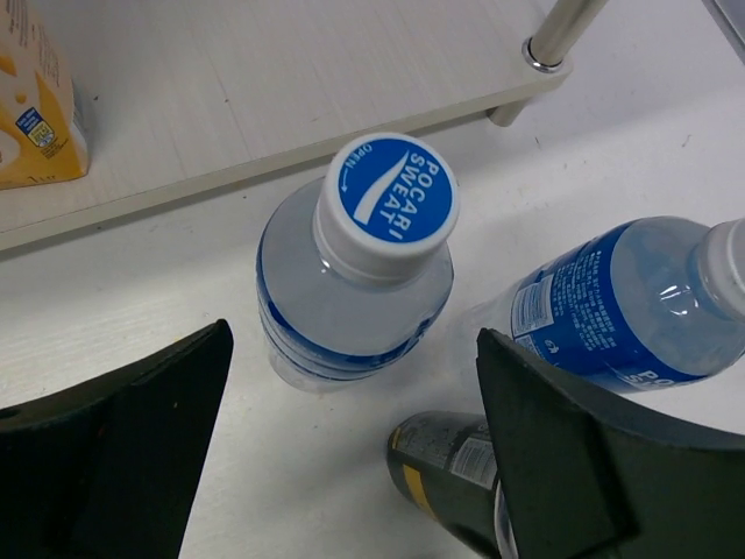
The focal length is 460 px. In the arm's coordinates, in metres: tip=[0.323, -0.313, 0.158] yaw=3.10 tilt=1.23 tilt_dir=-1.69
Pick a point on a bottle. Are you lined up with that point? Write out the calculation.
Bottle: pixel (391, 220)
Where the gripper would land if it went straight down: (352, 336)
Error right in the image ≈ -0.002 m
Error up in the image ≈ 0.011 m
Image right, in the arm's axes = (cos(yaw), sin(yaw)) = (cos(3.10), sin(3.10)) = (-0.999, 0.042)
Image up, in the arm's axes = (-sin(yaw), cos(yaw)) = (-0.042, -0.999)
Move = error right × image right + error up × image up = -0.002 × (-0.999, 0.042) + 0.011 × (-0.042, -0.999) = (0.002, -0.011) m
Target = tip + move = (0.323, -0.313) + (0.002, -0.011) = (0.325, -0.324) m
Distance to move = √(0.002² + (-0.011)²) = 0.011 m
Lined up (within 0.02 m)? 0.011 < 0.02, so yes
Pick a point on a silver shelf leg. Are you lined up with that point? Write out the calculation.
Silver shelf leg: pixel (544, 51)
Where the gripper would land if it went straight down: (352, 336)
Error right in the image ≈ 0.131 m
Error up in the image ≈ 0.210 m
Image right, in the arm's axes = (cos(yaw), sin(yaw)) = (cos(3.10), sin(3.10)) = (-0.999, 0.042)
Image up, in the arm's axes = (-sin(yaw), cos(yaw)) = (-0.042, -0.999)
Move = error right × image right + error up × image up = 0.131 × (-0.999, 0.042) + 0.210 × (-0.042, -0.999) = (-0.140, -0.204) m
Target = tip + move = (0.323, -0.313) + (-0.140, -0.204) = (0.183, -0.517) m
Distance to move = √((-0.140)² + (-0.204)²) = 0.247 m
Lined up (within 0.02 m)? 0.247 ≥ 0.02, so no
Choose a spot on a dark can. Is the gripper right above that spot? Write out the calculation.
Dark can: pixel (440, 459)
Where the gripper would land if it went straight down: (352, 336)
Error right in the image ≈ 0.049 m
Error up in the image ≈ -0.039 m
Image right, in the arm's axes = (cos(yaw), sin(yaw)) = (cos(3.10), sin(3.10)) = (-0.999, 0.042)
Image up, in the arm's axes = (-sin(yaw), cos(yaw)) = (-0.042, -0.999)
Move = error right × image right + error up × image up = 0.049 × (-0.999, 0.042) + (-0.039) × (-0.042, -0.999) = (-0.047, 0.041) m
Target = tip + move = (0.323, -0.313) + (-0.047, 0.041) = (0.276, -0.272) m
Distance to move = √((-0.047)² + 0.041²) = 0.062 m
Lined up (within 0.02 m)? 0.062 ≥ 0.02, so no
